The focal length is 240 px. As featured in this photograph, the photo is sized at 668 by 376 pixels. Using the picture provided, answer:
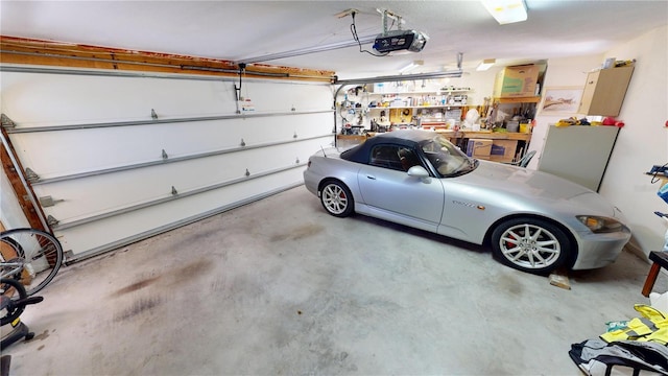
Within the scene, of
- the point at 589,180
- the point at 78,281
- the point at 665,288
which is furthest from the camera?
the point at 589,180

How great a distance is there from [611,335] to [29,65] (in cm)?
509

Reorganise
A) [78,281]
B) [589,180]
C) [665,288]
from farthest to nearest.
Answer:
[589,180] → [78,281] → [665,288]

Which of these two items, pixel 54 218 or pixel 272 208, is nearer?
pixel 54 218

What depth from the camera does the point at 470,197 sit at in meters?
2.40

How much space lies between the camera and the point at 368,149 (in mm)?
3195

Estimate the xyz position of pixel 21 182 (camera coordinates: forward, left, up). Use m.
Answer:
(2.40, 3.08, 0.06)

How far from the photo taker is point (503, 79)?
16.7 feet

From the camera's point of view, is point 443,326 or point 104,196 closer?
point 443,326

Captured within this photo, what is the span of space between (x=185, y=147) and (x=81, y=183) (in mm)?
1161

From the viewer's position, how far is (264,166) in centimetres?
463

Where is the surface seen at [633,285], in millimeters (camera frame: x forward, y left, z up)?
(2098, -2573, -840)

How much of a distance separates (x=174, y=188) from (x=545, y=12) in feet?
14.6

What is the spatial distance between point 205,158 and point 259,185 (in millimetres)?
1095

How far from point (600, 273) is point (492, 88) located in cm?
494

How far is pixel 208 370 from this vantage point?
1553 millimetres

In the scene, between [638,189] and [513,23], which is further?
[638,189]

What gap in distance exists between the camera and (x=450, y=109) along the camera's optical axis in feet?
20.6

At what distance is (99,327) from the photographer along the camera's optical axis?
6.30ft

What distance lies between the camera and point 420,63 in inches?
178

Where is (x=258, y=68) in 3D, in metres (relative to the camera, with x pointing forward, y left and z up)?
(4.20, 1.30, 2.06)

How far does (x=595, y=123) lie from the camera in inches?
128

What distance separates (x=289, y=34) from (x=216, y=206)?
2.86 m
